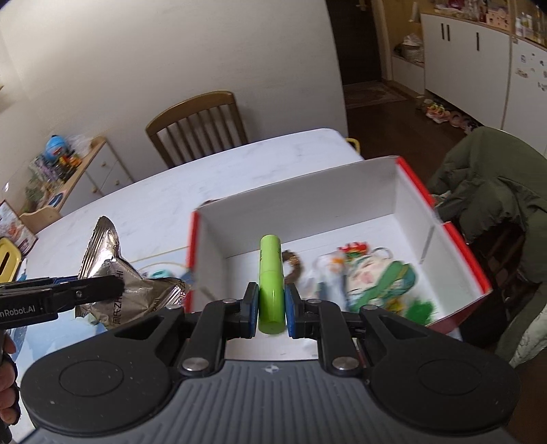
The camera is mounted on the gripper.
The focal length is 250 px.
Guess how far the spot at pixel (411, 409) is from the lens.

0.037 metres

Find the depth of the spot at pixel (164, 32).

0.821 metres

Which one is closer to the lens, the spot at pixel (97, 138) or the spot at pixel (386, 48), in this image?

the spot at pixel (97, 138)

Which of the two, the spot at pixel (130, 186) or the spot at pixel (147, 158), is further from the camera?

the spot at pixel (147, 158)

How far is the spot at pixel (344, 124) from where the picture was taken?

1.309 metres

